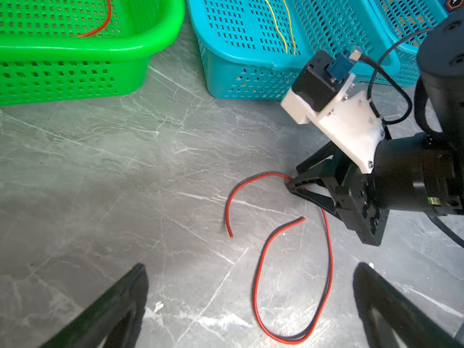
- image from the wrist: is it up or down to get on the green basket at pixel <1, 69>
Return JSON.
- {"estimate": "up"}
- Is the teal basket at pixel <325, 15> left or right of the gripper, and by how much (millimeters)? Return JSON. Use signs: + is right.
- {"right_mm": 121}
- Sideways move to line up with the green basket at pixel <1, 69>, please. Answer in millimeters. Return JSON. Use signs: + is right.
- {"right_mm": -168}
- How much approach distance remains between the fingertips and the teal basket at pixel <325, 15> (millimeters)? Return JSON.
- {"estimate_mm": 348}
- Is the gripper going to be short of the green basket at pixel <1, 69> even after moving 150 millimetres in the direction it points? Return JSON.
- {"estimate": false}
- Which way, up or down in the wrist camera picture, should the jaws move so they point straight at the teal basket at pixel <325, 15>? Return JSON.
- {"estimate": "up"}
